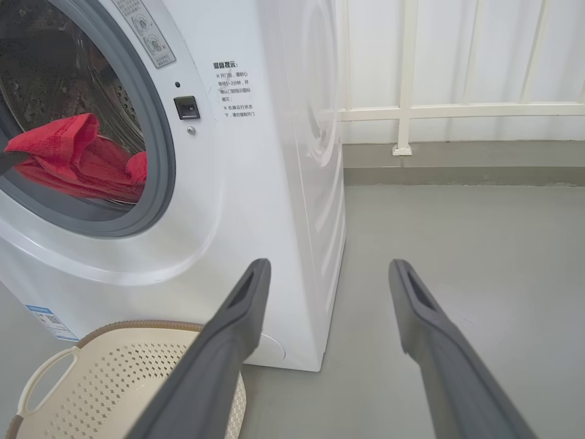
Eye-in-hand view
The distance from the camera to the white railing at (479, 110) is 34.9 inches.
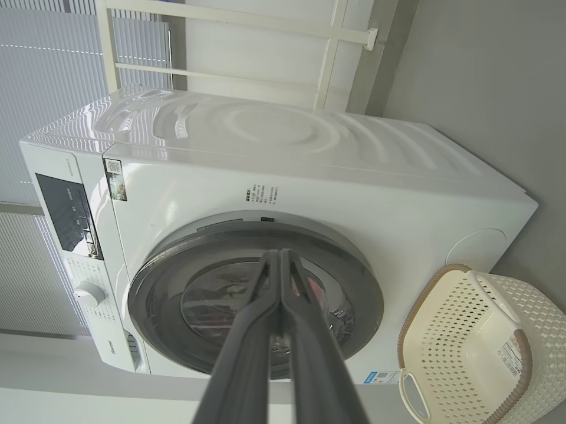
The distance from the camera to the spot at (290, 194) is 16.4 inches.
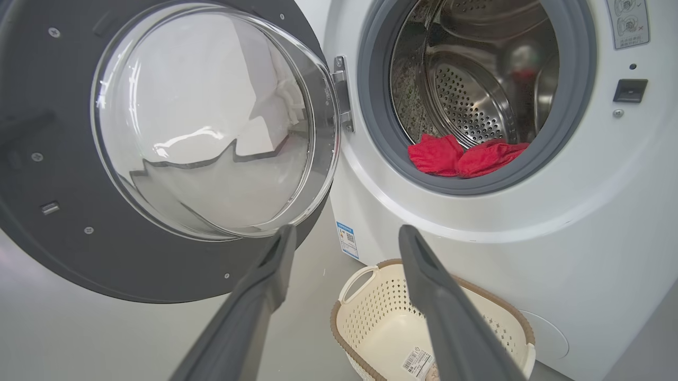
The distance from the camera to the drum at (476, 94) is 25.0 inches.
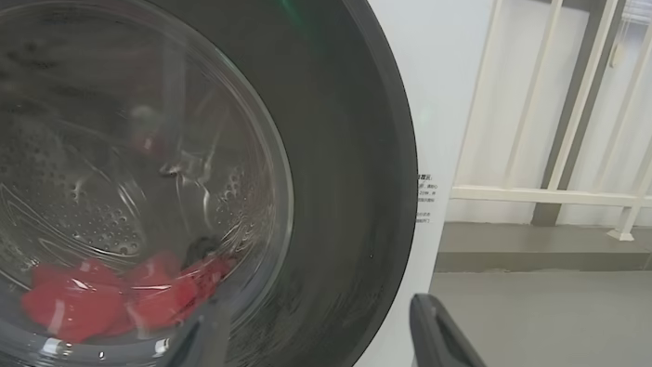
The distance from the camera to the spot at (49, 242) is 16.0 inches.
